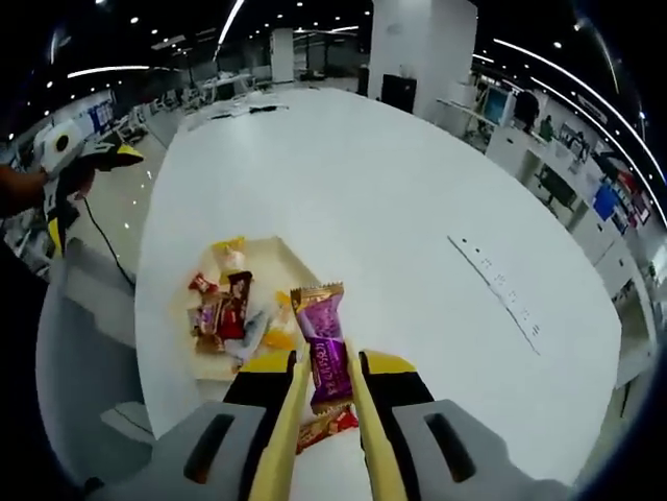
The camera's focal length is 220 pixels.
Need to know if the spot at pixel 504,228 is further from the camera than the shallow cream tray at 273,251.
yes
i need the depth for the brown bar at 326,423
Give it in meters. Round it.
It's about 0.19 meters away.
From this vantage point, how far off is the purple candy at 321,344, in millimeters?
I'd estimate 131 millimeters.
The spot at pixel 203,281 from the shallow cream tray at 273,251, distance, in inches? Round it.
roughly 5 inches
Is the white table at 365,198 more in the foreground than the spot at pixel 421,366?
no
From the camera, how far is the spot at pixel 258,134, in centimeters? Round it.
Estimated at 68 centimeters.
